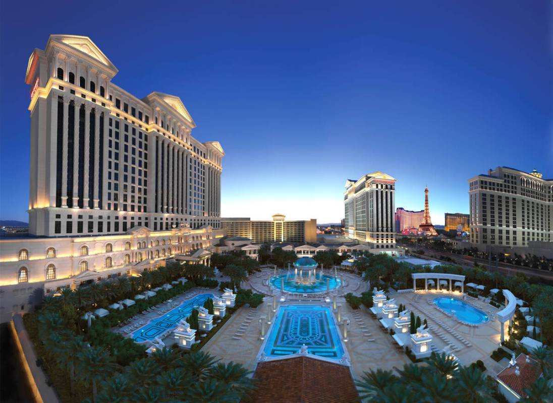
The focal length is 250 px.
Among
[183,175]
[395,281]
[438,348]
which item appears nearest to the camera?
[438,348]

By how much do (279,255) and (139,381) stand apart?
59.6 meters

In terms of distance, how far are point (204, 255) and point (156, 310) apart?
94.5 feet

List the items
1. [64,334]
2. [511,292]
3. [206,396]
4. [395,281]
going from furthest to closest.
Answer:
[395,281] → [511,292] → [64,334] → [206,396]

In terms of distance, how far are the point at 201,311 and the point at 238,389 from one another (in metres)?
18.0

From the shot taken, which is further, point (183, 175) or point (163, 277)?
point (183, 175)

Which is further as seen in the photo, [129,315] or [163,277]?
[163,277]

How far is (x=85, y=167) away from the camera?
162 feet

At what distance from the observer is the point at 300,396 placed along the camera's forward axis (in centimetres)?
1888

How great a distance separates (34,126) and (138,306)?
133ft

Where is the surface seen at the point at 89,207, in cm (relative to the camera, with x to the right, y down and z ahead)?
(-3678, 114, 4975)

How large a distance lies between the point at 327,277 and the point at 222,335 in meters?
38.8

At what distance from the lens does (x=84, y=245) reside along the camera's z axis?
45406mm

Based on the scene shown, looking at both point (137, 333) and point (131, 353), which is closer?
point (131, 353)

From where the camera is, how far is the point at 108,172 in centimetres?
5434

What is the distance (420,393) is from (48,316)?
3320 cm

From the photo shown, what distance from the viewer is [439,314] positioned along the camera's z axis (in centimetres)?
3938

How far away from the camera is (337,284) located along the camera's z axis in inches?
2285

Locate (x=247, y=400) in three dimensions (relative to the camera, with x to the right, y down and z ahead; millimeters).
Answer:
(-2215, 15502, 19641)

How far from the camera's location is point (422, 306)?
141 feet

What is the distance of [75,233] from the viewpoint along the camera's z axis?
46.3m

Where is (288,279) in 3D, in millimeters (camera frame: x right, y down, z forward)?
(2959, 19454, 63094)

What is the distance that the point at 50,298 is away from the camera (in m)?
33.1
